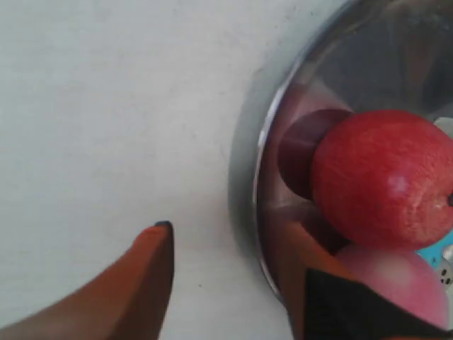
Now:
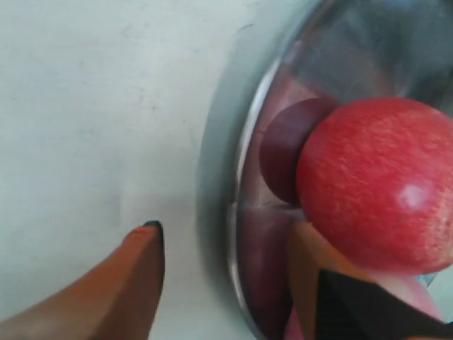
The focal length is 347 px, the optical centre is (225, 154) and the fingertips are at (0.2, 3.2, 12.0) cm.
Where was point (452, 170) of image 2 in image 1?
[418, 167]
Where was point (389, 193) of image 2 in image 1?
[369, 188]
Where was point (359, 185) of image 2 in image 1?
[347, 182]
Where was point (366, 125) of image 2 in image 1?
[354, 136]
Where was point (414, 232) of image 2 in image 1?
[390, 216]
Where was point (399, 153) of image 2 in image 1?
[377, 156]
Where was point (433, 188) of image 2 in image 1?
[403, 182]
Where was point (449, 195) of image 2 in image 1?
[416, 187]
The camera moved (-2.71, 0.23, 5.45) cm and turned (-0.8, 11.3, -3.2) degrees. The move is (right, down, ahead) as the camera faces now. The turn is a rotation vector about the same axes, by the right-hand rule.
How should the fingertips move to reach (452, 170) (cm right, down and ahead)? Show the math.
Same point in image 1: (418, 167)
Lens distortion: small
Corrected for the turn = (418, 167) rotated by (0.8, -11.3, 3.2) degrees = (335, 169)
Parallax in x = 335 − 452 = -117 px
Pixels from centre = 335 − 225 = 110 px
Depth = (focal length × move right − pixels from centre × move ahead) / parallax = (347 × (-2.71) − 110 × 5.45) / (-117) = (-940.37 − 599.5) / (-117) = -1539.87 / (-117) = 13.2 cm
Right of the camera = (x − centre x) × depth / focal length = (452 − 225) × 13.2 / 347 = 8.6 cm
Down from the camera = (y − centre y) × depth / focal length = (170 − 154) × 13.2 / 347 = 0.6 cm
From the fingertips = (right, down, depth) − fingertips = (8.6, 0.6, 13.2) − (0.2, 3.2, 12.0) = (8.4, -2.6, 1.2) cm
Between the fingers? no
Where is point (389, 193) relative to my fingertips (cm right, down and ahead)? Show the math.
Same point in image 1: (369, 188)
Lens distortion: small
Corrected for the turn = (369, 188) rotated by (0.8, -11.3, 3.2) degrees = (292, 187)
Parallax in x = 292 − 389 = -97 px
Pixels from centre = 292 − 225 = 67 px
Depth = (focal length × move right − pixels from centre × move ahead) / parallax = (347 × (-2.71) − 67 × 5.45) / (-97) = (-940.37 − 365.15) / (-97) = -1305.52 / (-97) = 13.5 cm
Right of the camera = (x − centre x) × depth / focal length = (389 − 225) × 13.5 / 347 = 6.4 cm
Down from the camera = (y − centre y) × depth / focal length = (193 − 154) × 13.5 / 347 = 1.5 cm
From the fingertips = (right, down, depth) − fingertips = (6.4, 1.5, 13.5) − (0.2, 3.2, 12.0) = (6.2, -1.7, 1.5) cm
Between the fingers? no
